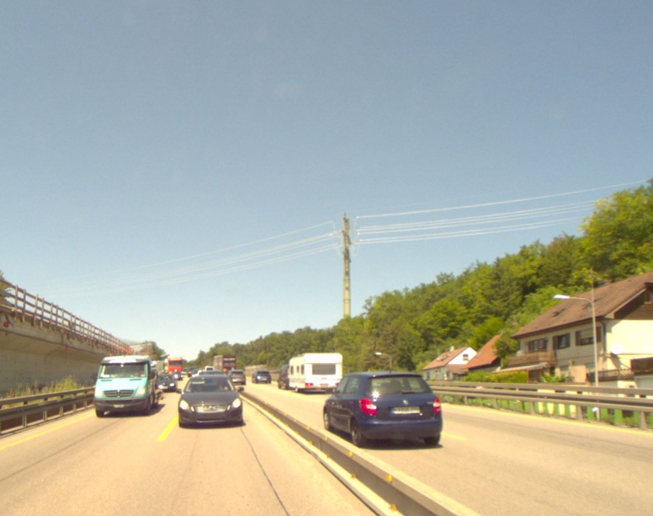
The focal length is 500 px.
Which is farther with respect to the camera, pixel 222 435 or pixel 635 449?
pixel 222 435

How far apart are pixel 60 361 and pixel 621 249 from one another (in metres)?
89.1

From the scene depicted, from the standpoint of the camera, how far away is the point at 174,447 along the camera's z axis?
1010 centimetres

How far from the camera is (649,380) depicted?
123 ft

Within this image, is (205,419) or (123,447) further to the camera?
(205,419)

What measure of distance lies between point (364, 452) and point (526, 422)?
6874mm

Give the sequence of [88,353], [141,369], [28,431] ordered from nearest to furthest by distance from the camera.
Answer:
1. [28,431]
2. [141,369]
3. [88,353]

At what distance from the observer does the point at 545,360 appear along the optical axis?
48.3 meters

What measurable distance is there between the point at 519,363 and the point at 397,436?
47.4 meters

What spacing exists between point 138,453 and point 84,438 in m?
3.29

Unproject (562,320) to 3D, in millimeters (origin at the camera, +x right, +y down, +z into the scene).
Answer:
(19716, 6077, 49346)

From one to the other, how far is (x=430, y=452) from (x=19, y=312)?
20.5 metres

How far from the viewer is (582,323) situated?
4587 cm

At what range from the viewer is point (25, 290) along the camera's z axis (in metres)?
21.6

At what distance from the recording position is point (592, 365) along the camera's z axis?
44.6 m

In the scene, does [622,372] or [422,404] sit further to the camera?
[622,372]

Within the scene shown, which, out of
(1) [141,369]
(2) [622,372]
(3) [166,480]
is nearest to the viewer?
(3) [166,480]

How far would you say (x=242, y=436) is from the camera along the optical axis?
11912 millimetres

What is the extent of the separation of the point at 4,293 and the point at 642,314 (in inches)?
1744

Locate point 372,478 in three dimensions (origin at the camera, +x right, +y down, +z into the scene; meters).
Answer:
(0.48, 2.35, 5.27)

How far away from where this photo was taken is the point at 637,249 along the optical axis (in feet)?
311

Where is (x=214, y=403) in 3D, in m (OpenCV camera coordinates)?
(-3.15, 3.98, 13.25)

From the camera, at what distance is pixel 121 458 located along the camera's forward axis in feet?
28.6
